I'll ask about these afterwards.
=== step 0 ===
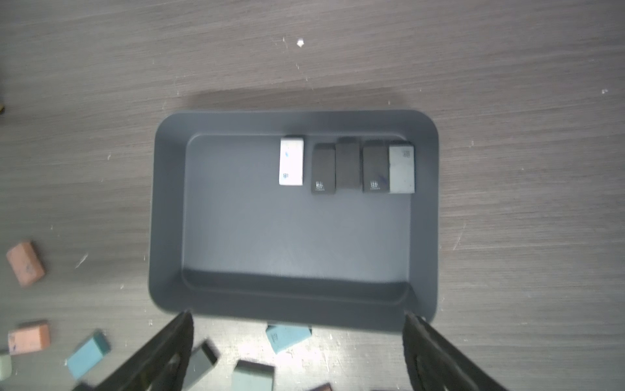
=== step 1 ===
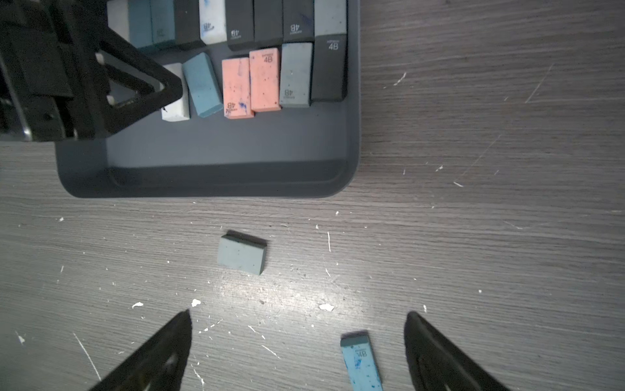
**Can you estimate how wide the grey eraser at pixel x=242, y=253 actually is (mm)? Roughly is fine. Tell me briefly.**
Probably around 28 mm.

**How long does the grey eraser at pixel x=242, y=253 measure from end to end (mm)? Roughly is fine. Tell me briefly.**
Around 46 mm long.

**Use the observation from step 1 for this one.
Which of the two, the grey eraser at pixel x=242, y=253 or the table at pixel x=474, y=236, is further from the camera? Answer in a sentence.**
The farther one is the grey eraser.

